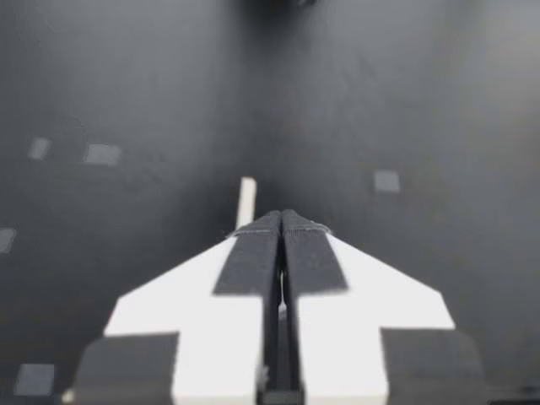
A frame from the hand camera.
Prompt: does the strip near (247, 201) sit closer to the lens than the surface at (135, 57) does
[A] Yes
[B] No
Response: A

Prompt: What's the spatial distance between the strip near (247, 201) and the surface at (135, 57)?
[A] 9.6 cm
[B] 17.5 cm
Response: B

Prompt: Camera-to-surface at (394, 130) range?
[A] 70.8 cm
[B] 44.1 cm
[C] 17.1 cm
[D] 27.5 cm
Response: B

